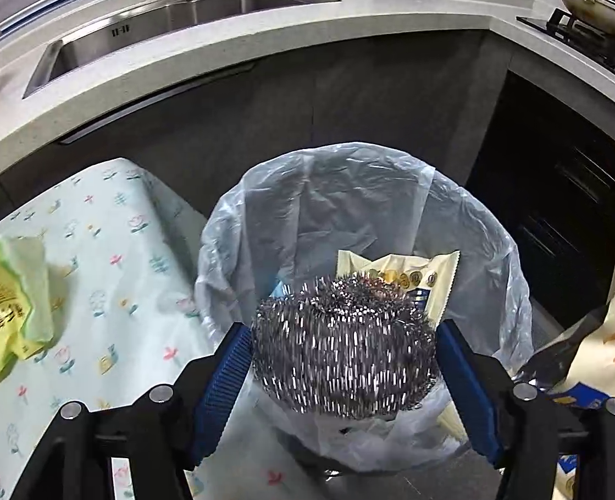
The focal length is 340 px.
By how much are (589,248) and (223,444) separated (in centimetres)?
95.0

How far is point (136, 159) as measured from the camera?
42.0cm

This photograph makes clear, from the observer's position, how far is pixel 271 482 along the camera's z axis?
5.85 inches

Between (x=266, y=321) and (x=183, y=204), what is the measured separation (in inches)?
13.34

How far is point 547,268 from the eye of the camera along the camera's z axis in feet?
2.73

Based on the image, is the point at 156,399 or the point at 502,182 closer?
the point at 156,399

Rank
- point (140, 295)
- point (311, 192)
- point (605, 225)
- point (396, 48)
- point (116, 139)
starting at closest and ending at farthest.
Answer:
point (140, 295) < point (311, 192) < point (116, 139) < point (396, 48) < point (605, 225)

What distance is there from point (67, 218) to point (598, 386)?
402 mm

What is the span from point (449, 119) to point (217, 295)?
2.764ft

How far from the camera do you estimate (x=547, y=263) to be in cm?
82.7

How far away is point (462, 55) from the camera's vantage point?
0.66 metres

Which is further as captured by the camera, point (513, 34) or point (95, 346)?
point (513, 34)

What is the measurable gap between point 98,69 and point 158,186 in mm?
198

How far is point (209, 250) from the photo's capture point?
232 mm

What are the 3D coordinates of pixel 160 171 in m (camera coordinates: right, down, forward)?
(-0.220, -0.113, 0.461)

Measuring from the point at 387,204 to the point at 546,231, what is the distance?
29.44 inches

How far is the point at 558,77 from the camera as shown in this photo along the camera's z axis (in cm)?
53.6

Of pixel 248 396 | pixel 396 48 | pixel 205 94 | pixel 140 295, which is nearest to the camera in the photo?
pixel 248 396

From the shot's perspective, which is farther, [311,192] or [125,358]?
[311,192]

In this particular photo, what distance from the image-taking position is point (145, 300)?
8.49 inches

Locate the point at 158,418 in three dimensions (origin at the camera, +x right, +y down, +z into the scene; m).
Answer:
(-0.036, 0.040, 0.067)

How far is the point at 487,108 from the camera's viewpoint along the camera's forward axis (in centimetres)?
75.7

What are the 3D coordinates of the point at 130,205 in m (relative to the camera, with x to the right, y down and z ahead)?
(-0.160, -0.038, 0.274)
